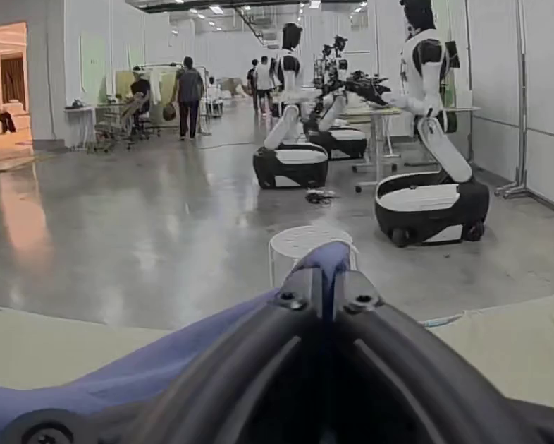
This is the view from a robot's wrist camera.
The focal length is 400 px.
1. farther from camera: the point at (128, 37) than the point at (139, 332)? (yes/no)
yes
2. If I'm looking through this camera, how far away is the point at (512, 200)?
roughly 9.6 ft
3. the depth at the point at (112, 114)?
roughly 22.9 ft
